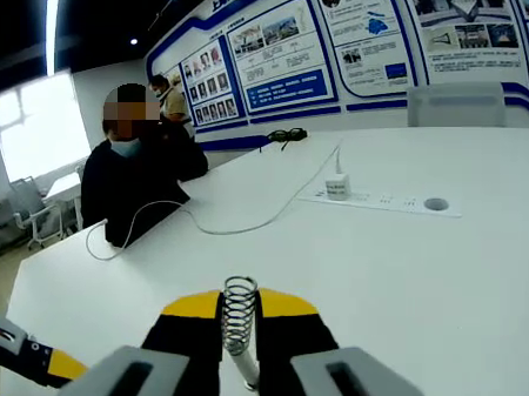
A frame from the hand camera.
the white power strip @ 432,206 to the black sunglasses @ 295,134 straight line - 72.2 centimeters.
